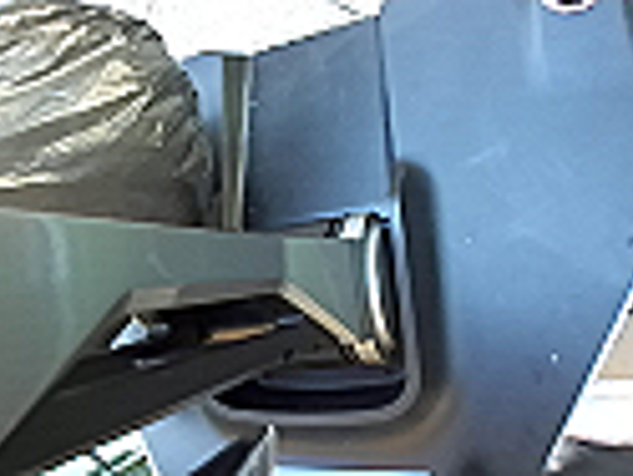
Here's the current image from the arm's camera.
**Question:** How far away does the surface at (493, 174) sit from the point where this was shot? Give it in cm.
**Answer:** 38.7 cm

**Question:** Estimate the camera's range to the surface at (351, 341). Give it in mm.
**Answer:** 314 mm

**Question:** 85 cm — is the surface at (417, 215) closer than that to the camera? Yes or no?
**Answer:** yes

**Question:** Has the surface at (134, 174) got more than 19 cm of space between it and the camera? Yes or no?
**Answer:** yes

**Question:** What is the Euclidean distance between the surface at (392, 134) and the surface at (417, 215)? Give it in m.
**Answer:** 0.086 m

